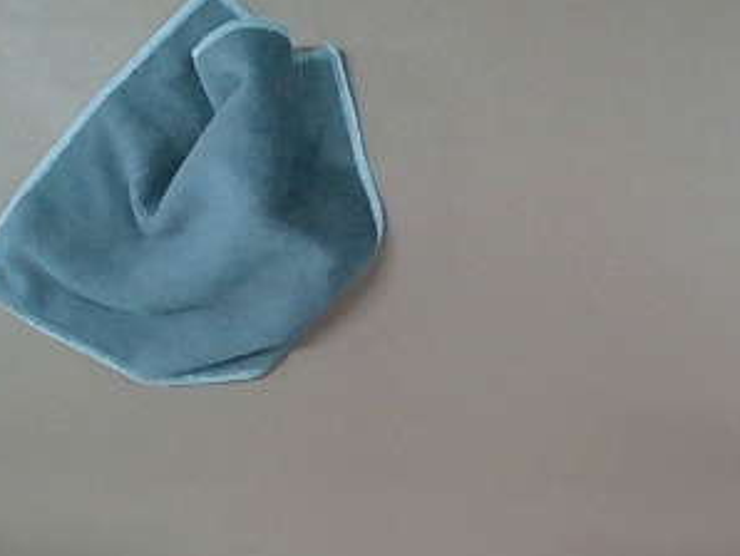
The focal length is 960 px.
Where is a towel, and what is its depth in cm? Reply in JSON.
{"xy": [182, 199], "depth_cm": 53.2}
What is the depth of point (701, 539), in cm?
59.1
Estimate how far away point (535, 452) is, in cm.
58.2
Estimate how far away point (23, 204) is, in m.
0.555
